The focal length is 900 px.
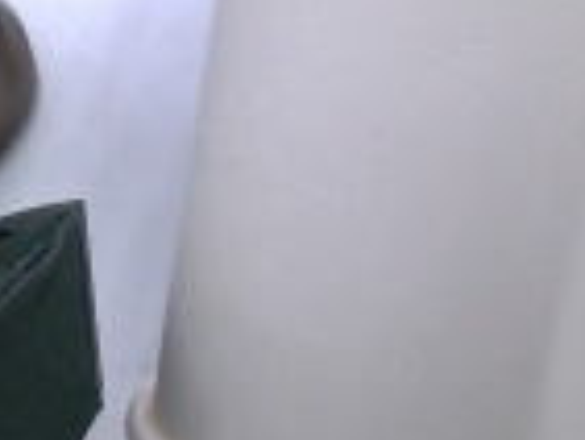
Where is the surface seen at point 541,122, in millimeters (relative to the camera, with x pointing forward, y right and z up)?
(90, 25, 10)

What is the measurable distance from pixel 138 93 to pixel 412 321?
20.7 cm

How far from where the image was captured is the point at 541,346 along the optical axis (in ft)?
0.298

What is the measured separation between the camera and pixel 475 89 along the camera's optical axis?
0.091 metres

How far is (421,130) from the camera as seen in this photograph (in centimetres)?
9.2

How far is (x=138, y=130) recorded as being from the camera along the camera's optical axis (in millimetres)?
274

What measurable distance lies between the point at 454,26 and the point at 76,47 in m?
0.228

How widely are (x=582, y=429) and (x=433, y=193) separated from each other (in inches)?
1.14

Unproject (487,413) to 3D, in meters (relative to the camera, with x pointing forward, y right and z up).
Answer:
(0.091, 0.020, -0.020)

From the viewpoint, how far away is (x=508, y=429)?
91 mm

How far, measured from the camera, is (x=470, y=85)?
0.091 m

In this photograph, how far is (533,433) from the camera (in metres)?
0.091

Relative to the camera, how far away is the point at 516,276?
0.091 metres

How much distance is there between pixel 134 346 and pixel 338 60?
0.147 metres

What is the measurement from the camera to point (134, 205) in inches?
10.05

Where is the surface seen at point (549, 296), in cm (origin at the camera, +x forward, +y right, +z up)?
(9.1, 2.6, -0.8)
